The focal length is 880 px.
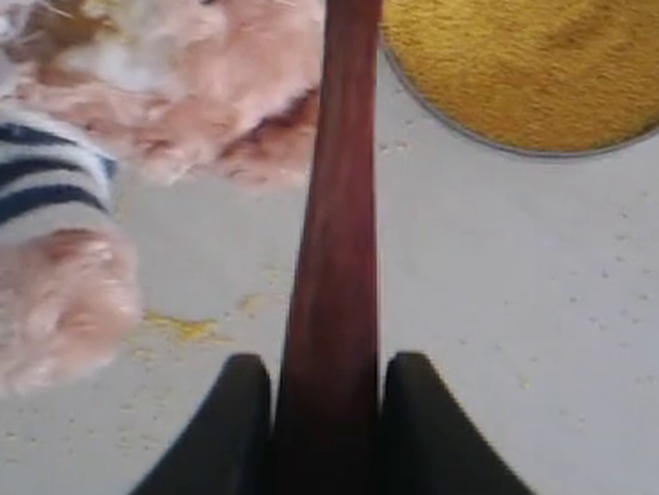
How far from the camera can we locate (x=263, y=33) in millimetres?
265

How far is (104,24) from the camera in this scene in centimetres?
25.6

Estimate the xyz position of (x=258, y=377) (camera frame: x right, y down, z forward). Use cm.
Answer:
(-0.9, 1.6, 10.8)

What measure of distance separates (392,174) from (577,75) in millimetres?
92

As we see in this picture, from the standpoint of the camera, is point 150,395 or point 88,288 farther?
point 150,395

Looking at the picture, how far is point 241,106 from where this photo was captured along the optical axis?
278 millimetres

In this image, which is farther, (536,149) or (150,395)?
(150,395)

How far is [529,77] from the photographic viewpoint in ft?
1.117

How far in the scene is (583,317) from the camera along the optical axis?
37.8 cm

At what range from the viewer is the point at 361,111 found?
0.113 metres

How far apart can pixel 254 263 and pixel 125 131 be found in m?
0.131

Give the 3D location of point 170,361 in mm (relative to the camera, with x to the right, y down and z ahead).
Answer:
(-71, 51, 401)

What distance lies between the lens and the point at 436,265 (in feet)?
1.268

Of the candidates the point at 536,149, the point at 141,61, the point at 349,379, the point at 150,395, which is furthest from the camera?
the point at 150,395

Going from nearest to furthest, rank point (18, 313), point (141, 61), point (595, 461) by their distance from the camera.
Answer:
point (18, 313) < point (141, 61) < point (595, 461)

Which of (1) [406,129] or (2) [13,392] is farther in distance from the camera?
(1) [406,129]

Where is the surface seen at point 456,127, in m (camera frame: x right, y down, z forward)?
(0.046, -0.044, 0.320)

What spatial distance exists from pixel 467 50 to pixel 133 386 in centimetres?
20.9

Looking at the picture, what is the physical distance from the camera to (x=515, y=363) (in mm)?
381

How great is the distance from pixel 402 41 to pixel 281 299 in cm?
12.7

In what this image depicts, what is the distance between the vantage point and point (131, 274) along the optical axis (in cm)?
25.3

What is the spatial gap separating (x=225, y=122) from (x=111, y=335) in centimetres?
8.1
